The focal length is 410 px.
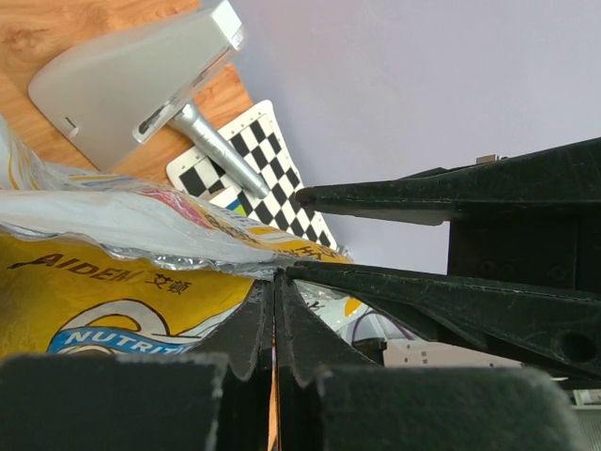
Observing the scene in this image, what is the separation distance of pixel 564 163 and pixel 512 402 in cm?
10.5

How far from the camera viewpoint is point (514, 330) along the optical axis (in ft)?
0.38

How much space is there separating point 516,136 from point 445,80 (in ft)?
0.50

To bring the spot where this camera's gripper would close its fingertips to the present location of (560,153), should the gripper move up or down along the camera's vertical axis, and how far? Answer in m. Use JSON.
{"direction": "up", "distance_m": 0.039}

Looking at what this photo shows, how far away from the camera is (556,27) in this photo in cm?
60.6

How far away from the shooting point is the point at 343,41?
2.279 feet

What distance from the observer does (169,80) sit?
0.34m

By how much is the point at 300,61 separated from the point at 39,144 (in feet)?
1.61

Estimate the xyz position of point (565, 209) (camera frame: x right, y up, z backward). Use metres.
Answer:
(0.075, 0.004, -0.119)

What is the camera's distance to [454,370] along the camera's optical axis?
3.4 cm

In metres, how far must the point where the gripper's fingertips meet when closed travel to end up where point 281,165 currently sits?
0.62

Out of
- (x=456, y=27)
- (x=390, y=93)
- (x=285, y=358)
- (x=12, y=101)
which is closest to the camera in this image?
(x=285, y=358)

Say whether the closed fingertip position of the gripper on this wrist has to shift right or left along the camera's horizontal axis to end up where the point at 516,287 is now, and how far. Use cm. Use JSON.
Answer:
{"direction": "right", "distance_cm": 7.1}

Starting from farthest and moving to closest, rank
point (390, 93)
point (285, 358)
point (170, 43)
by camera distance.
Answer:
1. point (390, 93)
2. point (170, 43)
3. point (285, 358)

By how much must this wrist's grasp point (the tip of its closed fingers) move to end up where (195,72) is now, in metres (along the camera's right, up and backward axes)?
(-0.079, 0.148, -0.190)

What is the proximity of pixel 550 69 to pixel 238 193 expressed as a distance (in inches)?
20.09

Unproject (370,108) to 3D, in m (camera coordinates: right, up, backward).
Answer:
(0.125, 0.211, -0.742)

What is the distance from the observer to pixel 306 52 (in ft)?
2.36

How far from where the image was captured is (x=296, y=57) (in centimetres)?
73.0

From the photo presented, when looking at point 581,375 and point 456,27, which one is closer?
point 581,375

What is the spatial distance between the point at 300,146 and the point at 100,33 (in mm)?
431

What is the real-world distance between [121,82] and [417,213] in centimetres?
31.3

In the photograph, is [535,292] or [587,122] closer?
[535,292]

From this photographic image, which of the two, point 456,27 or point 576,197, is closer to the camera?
point 576,197

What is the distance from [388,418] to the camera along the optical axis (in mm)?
31

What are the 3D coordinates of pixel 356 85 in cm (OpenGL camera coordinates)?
(9.8, 24.7, -72.7)

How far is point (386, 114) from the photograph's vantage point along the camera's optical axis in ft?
2.42
